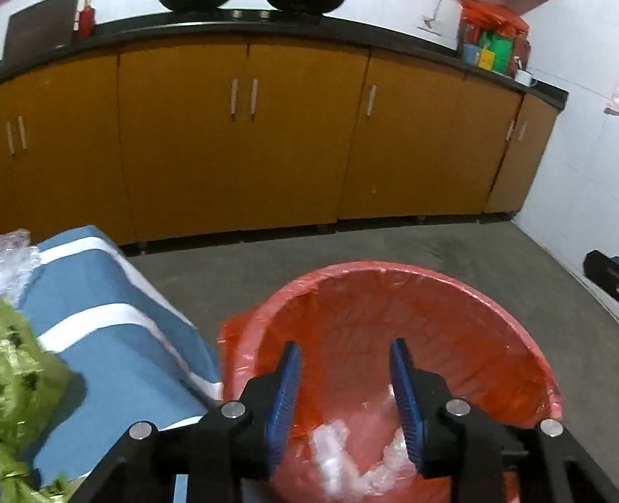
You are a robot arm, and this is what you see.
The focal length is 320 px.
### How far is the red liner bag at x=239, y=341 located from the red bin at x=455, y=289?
The distance is about 23 cm.

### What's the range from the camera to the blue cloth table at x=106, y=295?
25 cm from the camera.

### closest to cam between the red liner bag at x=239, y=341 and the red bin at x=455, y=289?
Pretty sure it's the red liner bag.

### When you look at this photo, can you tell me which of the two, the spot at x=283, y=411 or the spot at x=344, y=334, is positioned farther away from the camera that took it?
Farther: the spot at x=344, y=334

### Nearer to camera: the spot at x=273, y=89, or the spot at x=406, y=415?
the spot at x=406, y=415

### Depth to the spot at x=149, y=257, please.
It's roughly 107 cm from the lens.

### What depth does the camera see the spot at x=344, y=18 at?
Depth: 121 cm.

